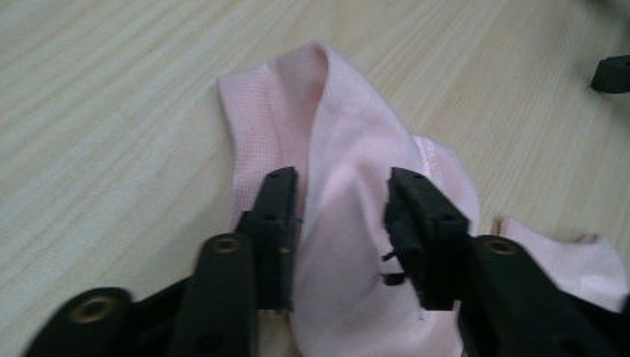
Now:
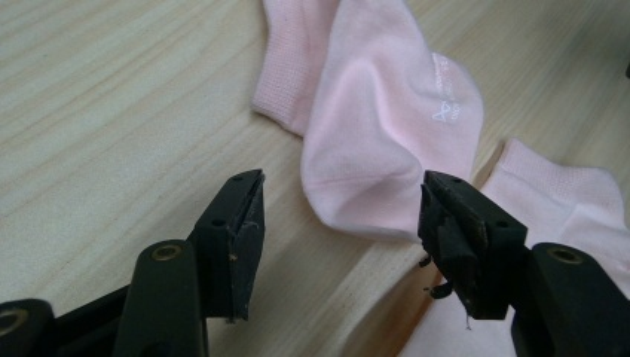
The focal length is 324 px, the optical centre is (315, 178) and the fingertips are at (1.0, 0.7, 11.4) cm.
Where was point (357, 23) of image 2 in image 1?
[335, 131]
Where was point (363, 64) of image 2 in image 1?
[344, 171]
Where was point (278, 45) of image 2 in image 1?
[247, 162]
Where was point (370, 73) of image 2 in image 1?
[354, 180]
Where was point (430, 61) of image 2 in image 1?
[415, 150]
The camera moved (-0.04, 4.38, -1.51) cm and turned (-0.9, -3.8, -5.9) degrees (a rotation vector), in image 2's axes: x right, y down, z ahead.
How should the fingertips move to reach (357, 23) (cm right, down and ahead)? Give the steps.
Match in image 1: (335, 131)
Lens distortion: small
Corrected for the turn = (335, 131) rotated by (0.9, 3.8, 5.9) degrees = (362, 129)
Shift in y = 129 - 23 = 106 px
Pixels from centre = 129 - 178 = -49 px
Depth = (focal length · move down - pixels from centre · move ahead) / shift = (324 · 4.38 - (-49) · (-1.51)) / 106 = (1419.12 - 73.99) / 106 = 1345.13 / 106 = 12.7 cm
Right of the camera = (x - centre x) · depth / focal length = (357 - 315) · 12.7 / 324 = 1.6 cm
Down from the camera = (y - centre y) · depth / focal length = (23 - 178) · 12.7 / 324 = -6.1 cm
From the fingertips = (right, down, depth) - fingertips = (1.6, -6.1, 12.7) - (1.0, 0.7, 11.4) = (0.6, -6.8, 1.3) cm
Is that point where the fingertips would close? no
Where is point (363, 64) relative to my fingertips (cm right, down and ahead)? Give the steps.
Match in image 1: (344, 171)
Lens distortion: small
Corrected for the turn = (344, 171) rotated by (0.9, 3.8, 5.9) degrees = (367, 170)
Shift in y = 170 - 64 = 106 px
Pixels from centre = 170 - 178 = -8 px
Depth = (focal length · move down - pixels from centre · move ahead) / shift = (324 · 4.38 - (-8) · (-1.51)) / 106 = (1419.12 - 12.08) / 106 = 1407.04 / 106 = 13.3 cm
Right of the camera = (x - centre x) · depth / focal length = (363 - 315) · 13.3 / 324 = 2.0 cm
Down from the camera = (y - centre y) · depth / focal length = (64 - 178) · 13.3 / 324 = -4.7 cm
From the fingertips = (right, down, depth) - fingertips = (2.0, -4.7, 13.3) - (1.0, 0.7, 11.4) = (1.0, -5.4, 1.9) cm
Is that point where the fingertips would close? no
